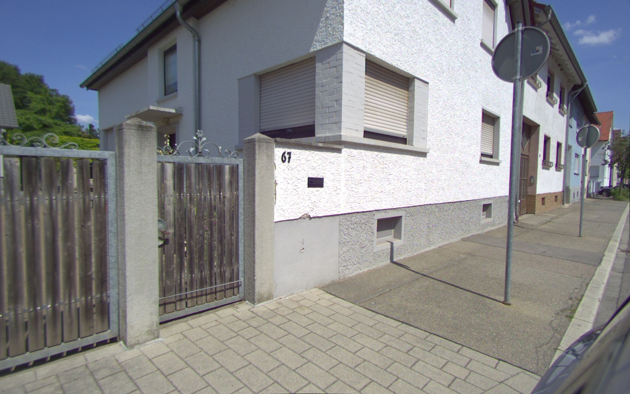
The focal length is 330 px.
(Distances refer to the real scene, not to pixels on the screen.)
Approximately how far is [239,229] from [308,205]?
0.93m

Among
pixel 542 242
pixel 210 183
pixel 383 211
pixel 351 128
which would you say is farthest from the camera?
pixel 542 242

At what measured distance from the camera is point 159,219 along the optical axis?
2.80m

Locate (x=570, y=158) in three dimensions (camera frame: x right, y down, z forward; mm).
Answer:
(14530, -1890, 18257)

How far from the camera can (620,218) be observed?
1318 cm

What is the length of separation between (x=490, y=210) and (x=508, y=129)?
2659mm

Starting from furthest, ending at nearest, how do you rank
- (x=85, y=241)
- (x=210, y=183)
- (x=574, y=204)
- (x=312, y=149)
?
1. (x=574, y=204)
2. (x=312, y=149)
3. (x=210, y=183)
4. (x=85, y=241)

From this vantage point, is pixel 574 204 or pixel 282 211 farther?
pixel 574 204

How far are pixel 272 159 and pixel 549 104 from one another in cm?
1574

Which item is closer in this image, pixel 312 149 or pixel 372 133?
pixel 312 149

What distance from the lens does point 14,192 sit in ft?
7.56

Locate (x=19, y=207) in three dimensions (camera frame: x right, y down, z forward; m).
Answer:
(-2.10, 0.10, 2.35)

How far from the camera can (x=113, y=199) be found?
108 inches

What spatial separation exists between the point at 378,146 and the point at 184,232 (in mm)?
3181

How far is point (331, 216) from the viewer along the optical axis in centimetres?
440

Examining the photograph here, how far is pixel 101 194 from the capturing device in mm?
2694

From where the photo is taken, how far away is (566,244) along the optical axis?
25.1 feet

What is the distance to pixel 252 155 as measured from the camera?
3543 millimetres

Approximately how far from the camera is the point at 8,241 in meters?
2.30

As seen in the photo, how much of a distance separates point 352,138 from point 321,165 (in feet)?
2.20

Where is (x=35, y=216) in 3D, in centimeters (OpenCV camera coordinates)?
(-204, 17, 242)

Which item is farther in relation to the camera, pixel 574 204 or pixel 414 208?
pixel 574 204

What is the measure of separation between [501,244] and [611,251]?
91.5 inches
